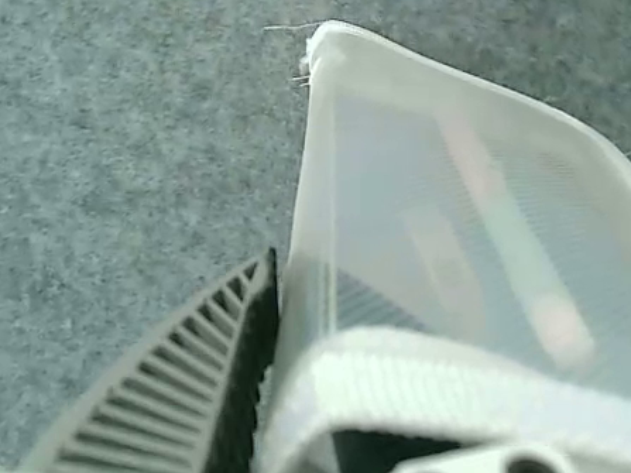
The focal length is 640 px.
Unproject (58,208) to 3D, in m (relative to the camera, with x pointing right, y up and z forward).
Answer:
(-0.103, 0.012, 0.263)

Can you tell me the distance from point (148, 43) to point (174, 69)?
0.015 metres

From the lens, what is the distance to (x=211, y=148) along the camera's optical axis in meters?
0.270

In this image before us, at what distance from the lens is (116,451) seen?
8.5cm

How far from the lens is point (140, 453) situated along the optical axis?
8.5 centimetres

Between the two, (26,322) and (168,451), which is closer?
(168,451)

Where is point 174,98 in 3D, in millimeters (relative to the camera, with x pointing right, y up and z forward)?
(-59, 58, 270)

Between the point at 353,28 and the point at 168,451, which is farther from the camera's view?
the point at 353,28

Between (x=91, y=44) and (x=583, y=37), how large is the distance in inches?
8.78

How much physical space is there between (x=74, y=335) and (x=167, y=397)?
0.608 ft

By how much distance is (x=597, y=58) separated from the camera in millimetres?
293

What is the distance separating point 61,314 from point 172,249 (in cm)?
4.9

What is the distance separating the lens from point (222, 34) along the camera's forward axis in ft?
0.900

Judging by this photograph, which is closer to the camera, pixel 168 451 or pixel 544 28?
pixel 168 451

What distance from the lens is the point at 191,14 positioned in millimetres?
273

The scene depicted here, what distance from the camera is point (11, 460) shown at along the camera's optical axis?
258 mm

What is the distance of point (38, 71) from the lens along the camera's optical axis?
0.871ft

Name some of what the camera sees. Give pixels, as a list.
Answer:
- white mesh pouch [491, 225]
